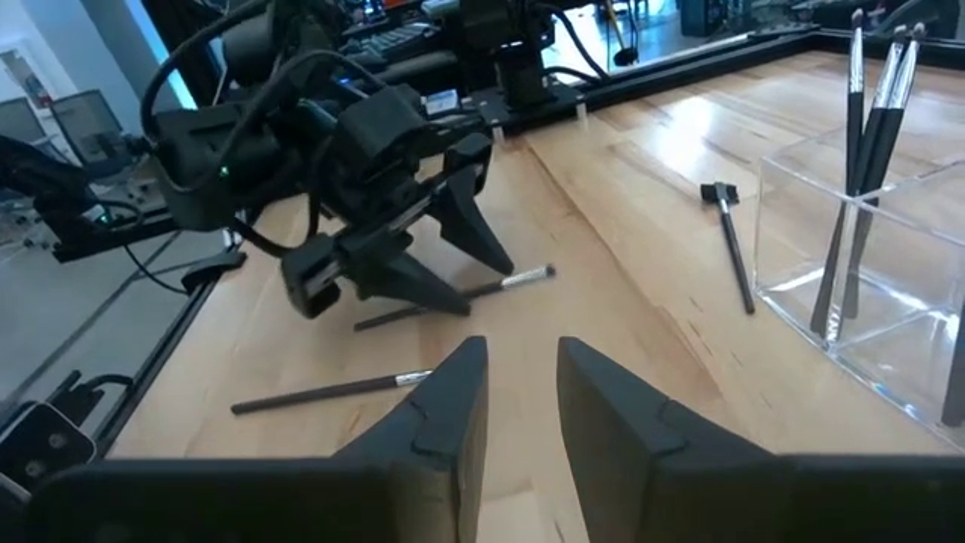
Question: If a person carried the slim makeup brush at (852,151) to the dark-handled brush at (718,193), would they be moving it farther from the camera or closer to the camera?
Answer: farther

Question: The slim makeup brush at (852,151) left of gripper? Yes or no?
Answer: no

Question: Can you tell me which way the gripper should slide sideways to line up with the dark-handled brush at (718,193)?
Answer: right

